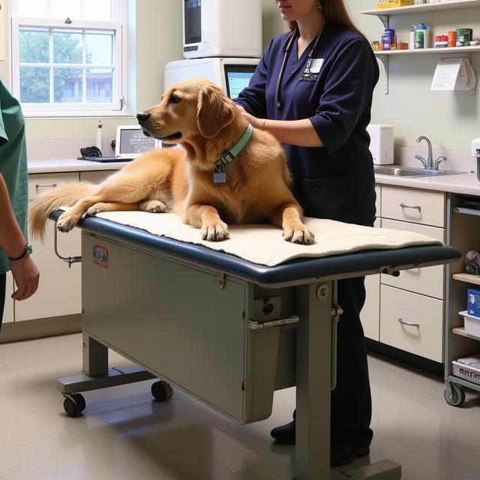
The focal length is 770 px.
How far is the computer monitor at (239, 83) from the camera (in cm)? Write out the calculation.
Edges: (235, 64), (235, 99)
Actual size ≈ 20.9 cm
Size in pixels = 99 − 64 = 35 px
Distance from the camera = focal length × actual size / size in pixels = 770 × 20.9 / 35 = 459.8 cm
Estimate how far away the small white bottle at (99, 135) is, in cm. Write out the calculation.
Edges: (100, 120), (100, 155)
Actual size ≈ 21.1 cm
Size in pixels = 155 − 120 = 35 px
Distance from the camera = focal length × actual size / size in pixels = 770 × 21.1 / 35 = 464.2 cm
